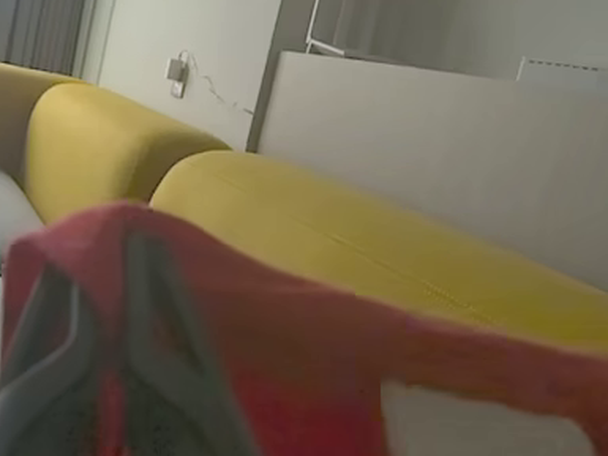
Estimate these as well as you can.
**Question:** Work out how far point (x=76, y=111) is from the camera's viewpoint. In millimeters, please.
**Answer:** roughly 1974 mm

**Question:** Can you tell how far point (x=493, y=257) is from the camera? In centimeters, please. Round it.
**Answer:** roughly 91 cm

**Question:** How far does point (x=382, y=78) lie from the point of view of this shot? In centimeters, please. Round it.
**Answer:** roughly 145 cm

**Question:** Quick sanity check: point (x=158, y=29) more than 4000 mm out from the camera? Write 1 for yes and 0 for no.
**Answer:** 0

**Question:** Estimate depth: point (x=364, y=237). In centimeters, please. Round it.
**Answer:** roughly 98 cm

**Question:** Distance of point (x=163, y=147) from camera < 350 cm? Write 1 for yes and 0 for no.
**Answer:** 1

